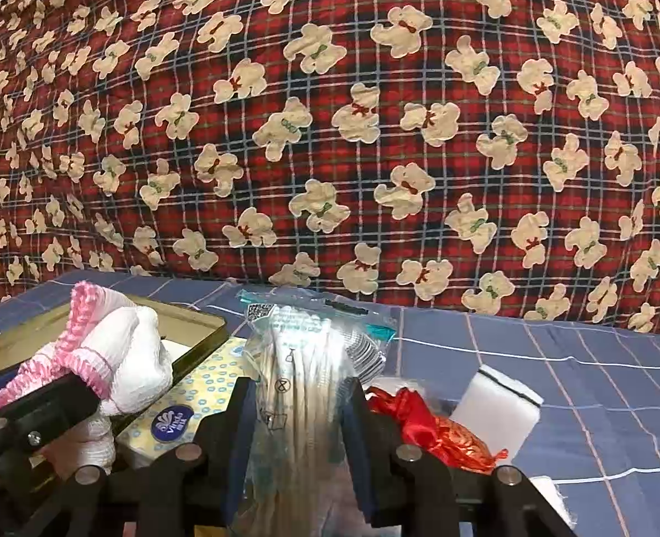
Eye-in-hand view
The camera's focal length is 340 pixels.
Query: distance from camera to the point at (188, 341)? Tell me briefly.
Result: The point at (188, 341) sits 30.2 cm from the camera.
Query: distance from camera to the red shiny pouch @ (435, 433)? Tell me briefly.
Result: The red shiny pouch @ (435, 433) sits 12.5 cm from the camera.
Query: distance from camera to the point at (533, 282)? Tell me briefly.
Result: The point at (533, 282) sits 42.1 cm from the camera.
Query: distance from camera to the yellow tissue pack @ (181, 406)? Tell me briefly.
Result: The yellow tissue pack @ (181, 406) sits 16.5 cm from the camera.
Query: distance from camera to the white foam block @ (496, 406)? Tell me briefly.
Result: The white foam block @ (496, 406) sits 17.9 cm from the camera.
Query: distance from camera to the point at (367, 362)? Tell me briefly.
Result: The point at (367, 362) sits 12.1 cm from the camera.
